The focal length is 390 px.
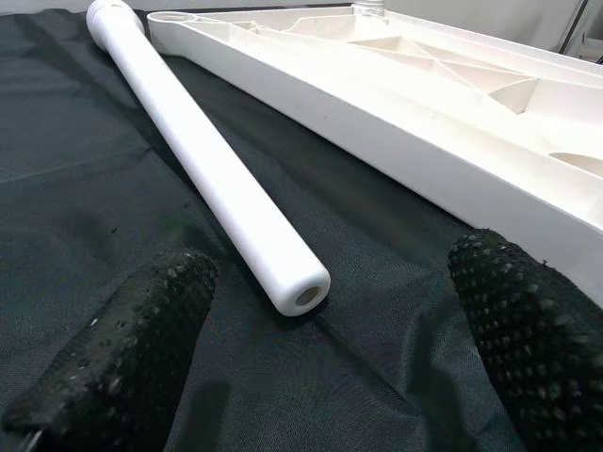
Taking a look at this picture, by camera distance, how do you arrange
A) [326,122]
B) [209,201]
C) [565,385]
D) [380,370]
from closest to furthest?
1. [565,385]
2. [380,370]
3. [209,201]
4. [326,122]

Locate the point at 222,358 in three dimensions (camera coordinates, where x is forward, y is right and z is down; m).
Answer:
(0.133, -0.028, 0.046)

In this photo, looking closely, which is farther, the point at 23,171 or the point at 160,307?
the point at 23,171

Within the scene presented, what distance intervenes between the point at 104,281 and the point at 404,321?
0.399 ft

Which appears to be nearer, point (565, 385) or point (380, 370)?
point (565, 385)

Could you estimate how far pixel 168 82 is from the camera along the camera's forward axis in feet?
0.887

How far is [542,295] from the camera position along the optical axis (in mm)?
68

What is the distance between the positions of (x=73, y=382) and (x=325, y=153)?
8.77 inches

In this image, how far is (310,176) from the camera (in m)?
0.230

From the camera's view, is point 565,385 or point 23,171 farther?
point 23,171

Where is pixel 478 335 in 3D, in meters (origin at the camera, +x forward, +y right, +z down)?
(0.085, 0.039, 0.025)

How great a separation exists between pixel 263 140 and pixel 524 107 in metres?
0.257

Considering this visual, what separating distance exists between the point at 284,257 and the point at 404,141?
0.117 metres

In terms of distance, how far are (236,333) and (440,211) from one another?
13.8cm

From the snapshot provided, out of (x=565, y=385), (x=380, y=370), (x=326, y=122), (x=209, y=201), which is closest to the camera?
(x=565, y=385)

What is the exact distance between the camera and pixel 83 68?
13.16 inches

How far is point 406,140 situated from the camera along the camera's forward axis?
22.4 cm

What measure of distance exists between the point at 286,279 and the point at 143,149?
0.505ft

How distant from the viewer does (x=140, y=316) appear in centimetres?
6.6

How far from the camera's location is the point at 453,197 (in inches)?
8.28

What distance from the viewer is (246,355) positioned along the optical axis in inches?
5.30

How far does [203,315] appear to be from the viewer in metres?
0.092

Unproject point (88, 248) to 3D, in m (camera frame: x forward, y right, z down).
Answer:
(0.171, -0.095, 0.011)
